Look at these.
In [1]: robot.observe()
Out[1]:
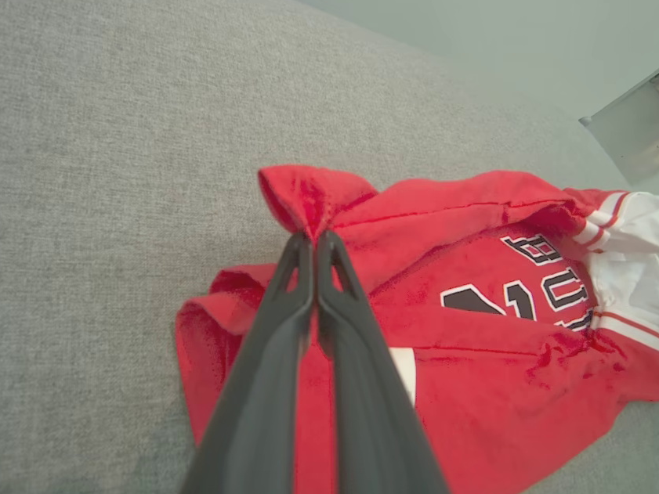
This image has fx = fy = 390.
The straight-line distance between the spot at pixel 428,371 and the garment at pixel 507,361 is 2 inches.
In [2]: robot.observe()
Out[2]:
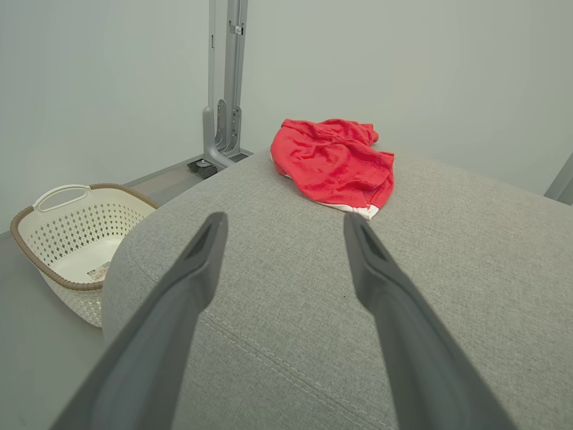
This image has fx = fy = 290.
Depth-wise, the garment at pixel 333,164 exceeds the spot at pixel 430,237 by 3 inches.
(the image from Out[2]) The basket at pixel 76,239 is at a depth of 27 inches.
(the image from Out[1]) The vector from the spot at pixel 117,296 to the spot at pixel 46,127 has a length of 3 inches.
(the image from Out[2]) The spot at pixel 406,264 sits 11 inches from the camera.
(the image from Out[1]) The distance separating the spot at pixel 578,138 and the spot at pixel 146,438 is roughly 24 inches.
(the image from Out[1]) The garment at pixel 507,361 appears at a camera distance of 9 inches.
